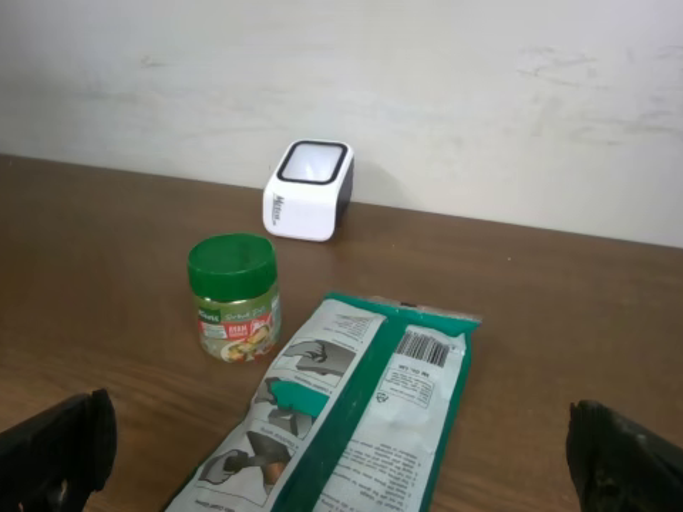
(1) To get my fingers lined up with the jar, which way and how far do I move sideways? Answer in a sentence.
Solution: Measured sideways from the fingers, the position of the jar is 7.4 centimeters left.
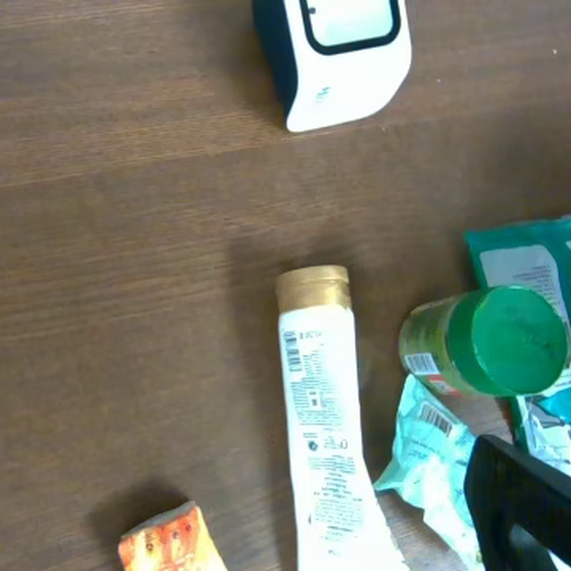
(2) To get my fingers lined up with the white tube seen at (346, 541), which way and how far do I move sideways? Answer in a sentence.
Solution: Measured sideways from the fingers, the position of the white tube seen at (346, 541) is 7.9 centimeters right.
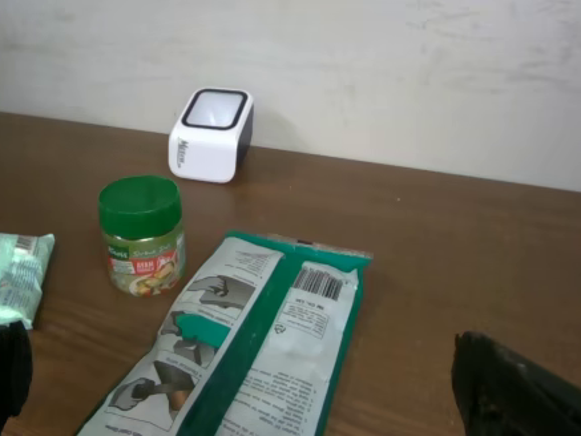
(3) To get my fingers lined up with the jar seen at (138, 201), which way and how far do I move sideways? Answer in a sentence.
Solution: Measured sideways from the fingers, the position of the jar is 7.4 centimeters left.
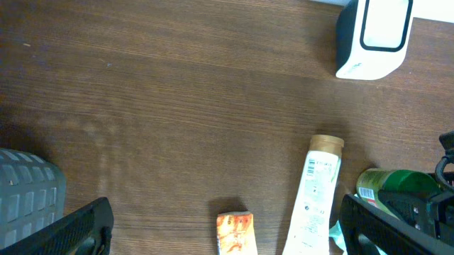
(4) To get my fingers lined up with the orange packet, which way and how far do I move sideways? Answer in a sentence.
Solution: Measured sideways from the fingers, the position of the orange packet is 1.4 centimeters right.
